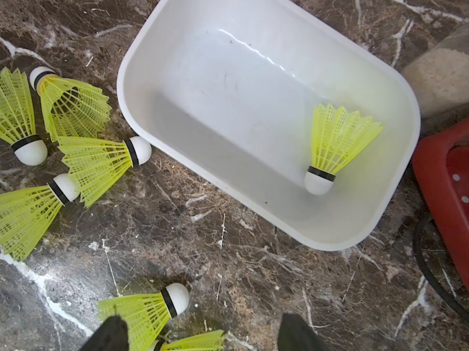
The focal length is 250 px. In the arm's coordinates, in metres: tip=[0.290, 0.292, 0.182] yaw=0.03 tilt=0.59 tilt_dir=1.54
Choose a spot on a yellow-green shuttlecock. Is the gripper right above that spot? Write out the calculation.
Yellow-green shuttlecock: pixel (14, 215)
Going straight down, the gripper lands at: (197, 256)
Error right in the picture ~ -0.157 m
Error up in the picture ~ 0.038 m
Picture right, in the arm's axes = (cos(yaw), sin(yaw)) = (cos(0.03), sin(0.03)) = (1.000, 0.030)
Picture up, in the arm's axes = (-sin(yaw), cos(yaw)) = (-0.030, 1.000)
Move = error right * picture right + error up * picture up = -0.157 * (1.000, 0.030) + 0.038 * (-0.030, 1.000) = (-0.158, 0.033) m
Target = tip + move = (0.290, 0.292) + (-0.158, 0.033) = (0.132, 0.325) m
Length of the move = sqrt((-0.158)**2 + 0.033**2) = 0.161 m
Lined up (within 0.02 m)? 0.161 >= 0.02, so no
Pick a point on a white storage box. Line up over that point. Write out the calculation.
White storage box: pixel (233, 63)
Going straight down, the gripper lands at: (197, 256)
Error right in the picture ~ 0.037 m
Error up in the picture ~ 0.195 m
Picture right, in the arm's axes = (cos(yaw), sin(yaw)) = (cos(0.03), sin(0.03)) = (1.000, 0.030)
Picture up, in the arm's axes = (-sin(yaw), cos(yaw)) = (-0.030, 1.000)
Move = error right * picture right + error up * picture up = 0.037 * (1.000, 0.030) + 0.195 * (-0.030, 1.000) = (0.031, 0.196) m
Target = tip + move = (0.290, 0.292) + (0.031, 0.196) = (0.321, 0.488) m
Length of the move = sqrt(0.031**2 + 0.196**2) = 0.198 m
Lined up before moving (within 0.02 m)? 0.198 >= 0.02, so no
